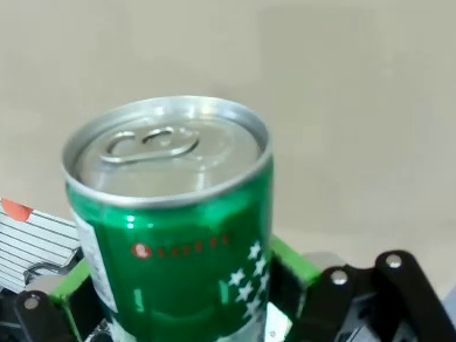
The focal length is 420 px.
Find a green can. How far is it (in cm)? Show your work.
Position in the image: (171, 173)
Endpoints: (80, 233), (270, 229)
Size in pixels = √((270 - 80)² + (233 - 229)²) = 190 px
Real size ≈ 4.7 cm
Depth = focal length × real size / size in pixels = 420 × 4.7 / 190 = 10.4 cm
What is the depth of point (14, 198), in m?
0.338
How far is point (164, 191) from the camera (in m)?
0.092
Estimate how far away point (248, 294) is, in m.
0.102
